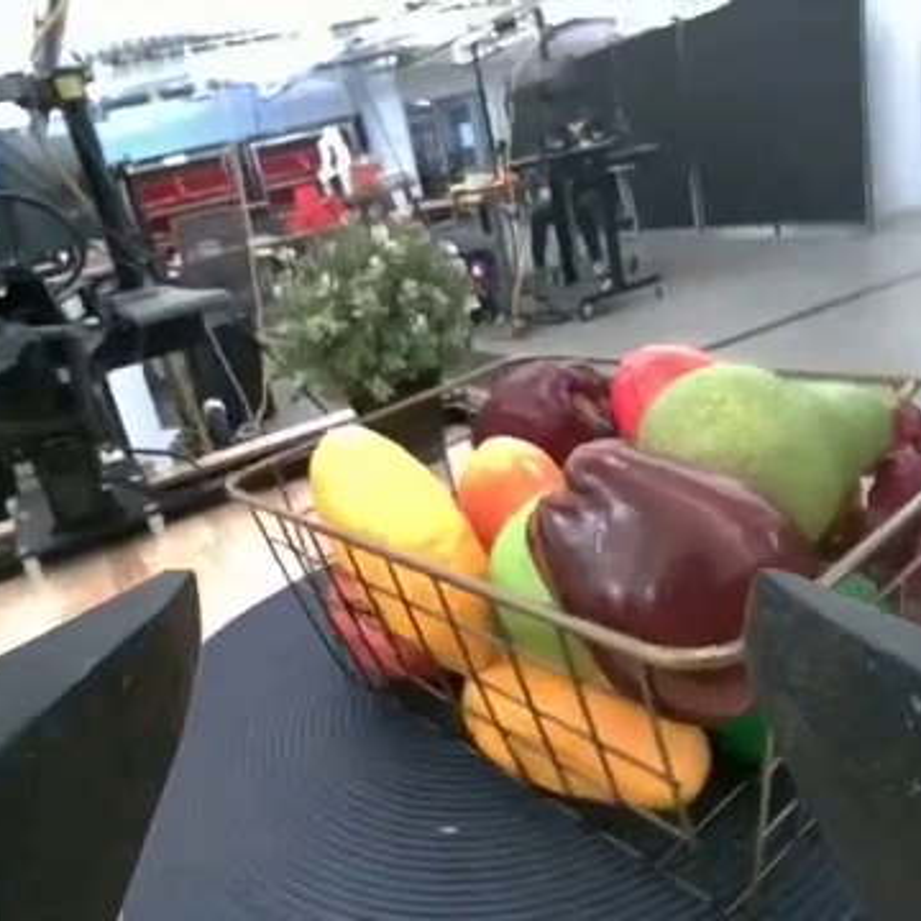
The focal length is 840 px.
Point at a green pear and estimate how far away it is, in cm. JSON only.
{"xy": [738, 420], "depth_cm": 27.9}
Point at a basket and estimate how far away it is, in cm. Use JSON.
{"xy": [722, 842], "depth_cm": 29.1}
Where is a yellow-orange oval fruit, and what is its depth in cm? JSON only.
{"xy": [589, 758], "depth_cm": 29.0}
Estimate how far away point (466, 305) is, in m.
0.71
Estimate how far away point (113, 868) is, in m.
0.09
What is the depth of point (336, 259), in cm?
68.9
